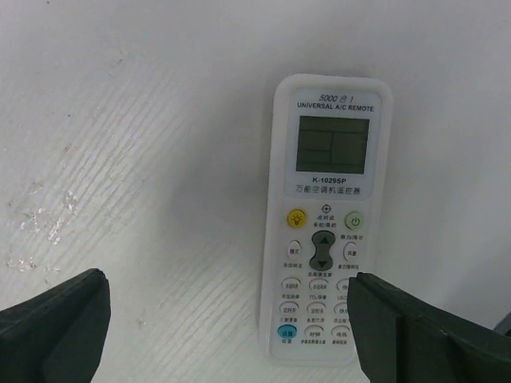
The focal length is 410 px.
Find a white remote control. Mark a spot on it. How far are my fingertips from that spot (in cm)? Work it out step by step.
Where the fingertips would meet: pixel (228, 277), depth ≈ 14.9 cm
White remote control: pixel (333, 109), depth ≈ 16.7 cm
Ahead = object depth - fingertip depth = 16.7 - 14.9 = 1.8 cm
Right of the fingertips ≈ 4.2 cm
Down from the fingertips ≈ -6.6 cm
Distance = √(ahead² + right² + down²) = √(1.8² + 4.2² + (-6.6)²) = 8.0 cm
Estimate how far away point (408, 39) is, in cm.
18.2
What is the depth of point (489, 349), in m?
0.077
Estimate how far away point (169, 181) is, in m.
0.192
